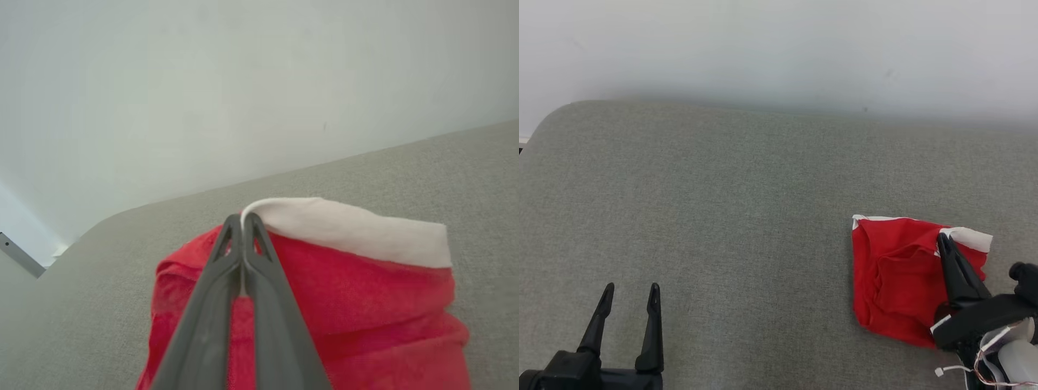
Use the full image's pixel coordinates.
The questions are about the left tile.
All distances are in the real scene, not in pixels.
The point at [458, 83] and the point at [13, 345] sit about 76.6cm from each other.
Straight-line distance, the point at [446, 176] to the point at [481, 61]: 27.2cm.
The difference in camera distance, the point at [423, 55] minus the point at [446, 176], is 15.9cm.
From the lens, the point at [345, 50] is about 44.6cm away.
For the point at [13, 345] versus the point at [458, 83], the deeper object is the point at [458, 83].
